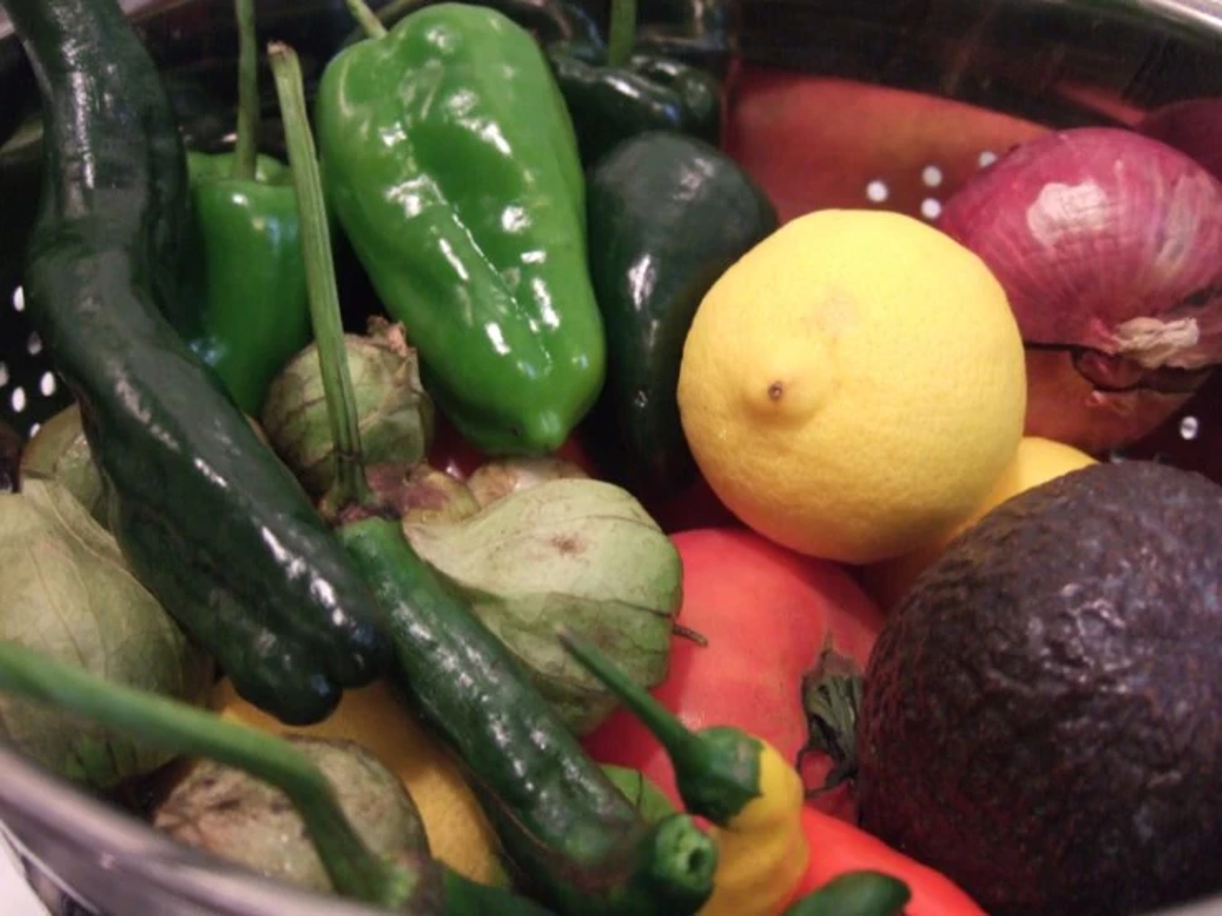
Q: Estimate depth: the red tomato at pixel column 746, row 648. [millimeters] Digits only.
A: 381
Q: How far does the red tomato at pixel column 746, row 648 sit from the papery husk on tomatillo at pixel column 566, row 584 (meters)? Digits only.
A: 0.047
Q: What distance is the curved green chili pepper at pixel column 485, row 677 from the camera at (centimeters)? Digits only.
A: 33.1
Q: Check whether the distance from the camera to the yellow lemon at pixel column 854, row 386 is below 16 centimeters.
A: no
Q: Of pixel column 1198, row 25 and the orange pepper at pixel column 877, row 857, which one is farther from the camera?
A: pixel column 1198, row 25
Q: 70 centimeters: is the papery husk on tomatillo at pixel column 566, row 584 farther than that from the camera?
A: no
